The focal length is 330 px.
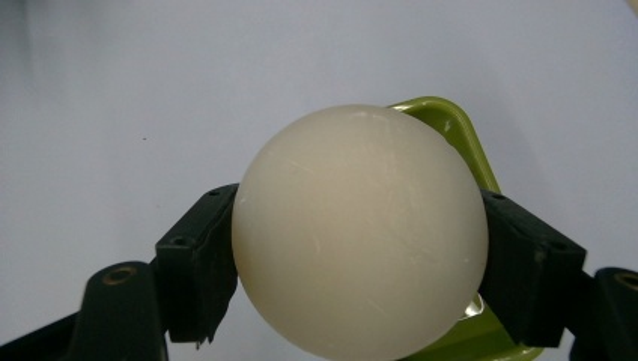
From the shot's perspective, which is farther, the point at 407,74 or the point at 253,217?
the point at 407,74

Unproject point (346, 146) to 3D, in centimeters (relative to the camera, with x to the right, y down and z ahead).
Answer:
(0.6, -0.8, 7.4)

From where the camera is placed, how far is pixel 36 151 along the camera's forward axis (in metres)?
0.212

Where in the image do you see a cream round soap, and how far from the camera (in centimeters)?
(360,229), 7.1 centimeters

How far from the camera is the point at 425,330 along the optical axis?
0.236 ft

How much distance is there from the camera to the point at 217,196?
87mm

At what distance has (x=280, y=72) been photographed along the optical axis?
0.217 meters

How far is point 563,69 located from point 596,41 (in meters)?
0.032

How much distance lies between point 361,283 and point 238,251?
0.030 metres

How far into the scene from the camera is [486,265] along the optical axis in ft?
0.269

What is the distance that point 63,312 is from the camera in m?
0.185

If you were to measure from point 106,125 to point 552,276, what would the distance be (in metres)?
0.246

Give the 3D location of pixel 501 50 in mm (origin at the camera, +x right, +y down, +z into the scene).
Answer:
(120, -85, 213)

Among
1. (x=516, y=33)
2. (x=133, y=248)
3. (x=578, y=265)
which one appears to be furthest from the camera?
(x=516, y=33)

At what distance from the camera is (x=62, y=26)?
23.8 centimetres

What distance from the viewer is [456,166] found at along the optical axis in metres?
0.078

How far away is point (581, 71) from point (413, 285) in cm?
22.1

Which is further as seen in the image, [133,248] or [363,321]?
[133,248]
